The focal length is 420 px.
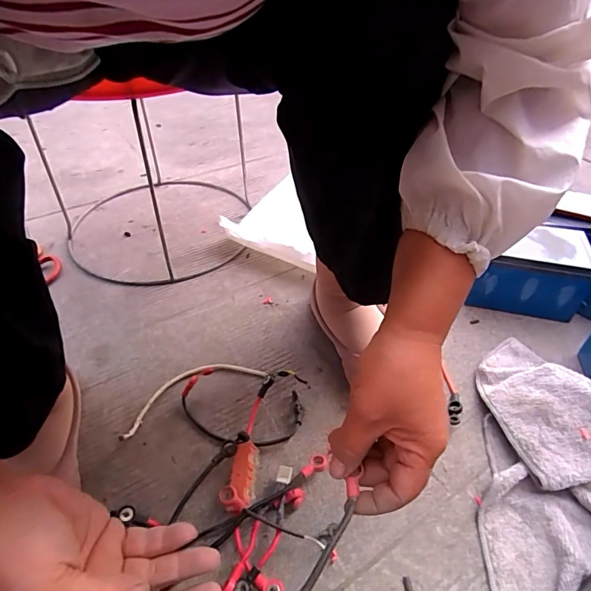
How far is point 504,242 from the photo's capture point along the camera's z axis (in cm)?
27.3

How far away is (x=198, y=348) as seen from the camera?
1.856ft

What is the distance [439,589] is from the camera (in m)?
0.370

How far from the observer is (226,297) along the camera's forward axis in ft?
2.112

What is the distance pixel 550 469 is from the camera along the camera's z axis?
1.366 ft

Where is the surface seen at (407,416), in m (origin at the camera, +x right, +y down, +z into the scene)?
(0.074, 0.079, 0.273)

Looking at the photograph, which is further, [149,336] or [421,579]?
[149,336]

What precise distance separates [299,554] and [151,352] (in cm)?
31.0

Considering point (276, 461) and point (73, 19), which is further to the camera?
point (276, 461)

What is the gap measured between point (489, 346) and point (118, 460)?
1.620 feet

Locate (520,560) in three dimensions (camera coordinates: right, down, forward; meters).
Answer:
(0.207, 0.244, 0.384)

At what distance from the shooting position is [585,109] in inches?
10.98

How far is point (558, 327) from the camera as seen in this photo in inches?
23.64

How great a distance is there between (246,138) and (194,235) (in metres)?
0.438

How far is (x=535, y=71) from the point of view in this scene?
24.4cm

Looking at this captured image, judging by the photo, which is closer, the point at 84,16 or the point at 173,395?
the point at 84,16

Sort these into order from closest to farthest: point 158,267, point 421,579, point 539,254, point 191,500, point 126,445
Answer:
point 421,579
point 191,500
point 126,445
point 539,254
point 158,267

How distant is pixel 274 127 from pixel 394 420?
38.65 inches

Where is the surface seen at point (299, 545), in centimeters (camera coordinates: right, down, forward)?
(0.4, 23.4, 39.1)

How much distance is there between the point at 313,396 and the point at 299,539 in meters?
0.162

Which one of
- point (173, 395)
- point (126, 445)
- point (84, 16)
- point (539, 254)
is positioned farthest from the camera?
point (539, 254)

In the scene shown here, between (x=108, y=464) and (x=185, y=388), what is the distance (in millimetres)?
113

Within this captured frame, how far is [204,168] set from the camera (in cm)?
95.5
